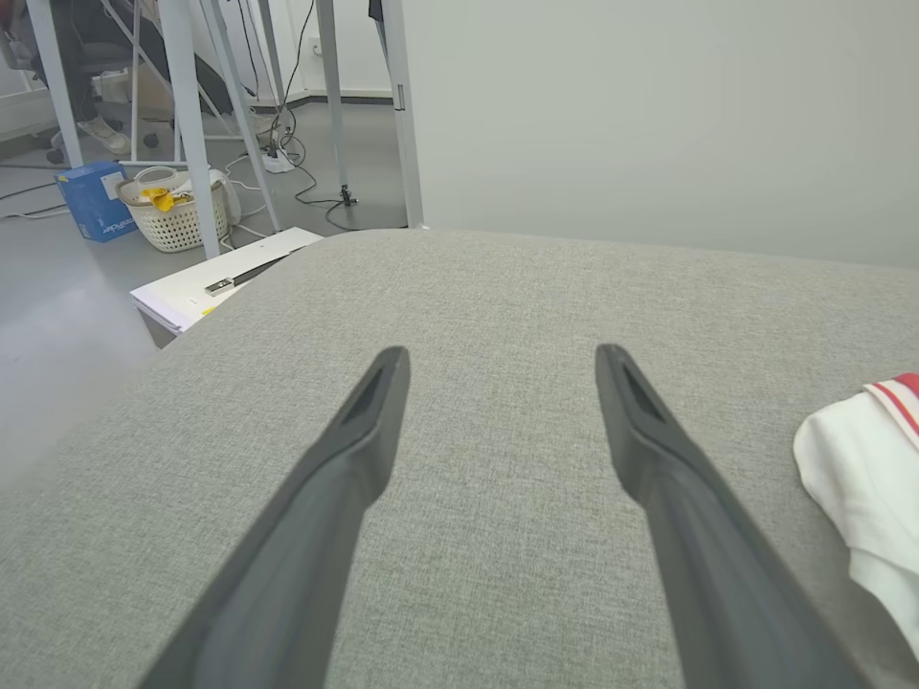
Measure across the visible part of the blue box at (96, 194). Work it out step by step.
True span ≈ 19.4 cm
Opposite edges: (86, 164), (111, 239)
Apparent span = √((111 - 86)² + (239 - 164)²) = 79 px
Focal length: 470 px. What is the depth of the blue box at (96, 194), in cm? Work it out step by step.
Distance from the camera = focal length · true span / apparent span = 470 · 19.4 / 79 = 115.4 cm
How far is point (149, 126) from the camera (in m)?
1.819
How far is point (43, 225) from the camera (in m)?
1.347
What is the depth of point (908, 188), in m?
0.499
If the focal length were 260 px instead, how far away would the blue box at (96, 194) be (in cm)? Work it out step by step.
Distance from the camera = focal length · true span / apparent span = 260 · 19.4 / 79 = 63.8 cm
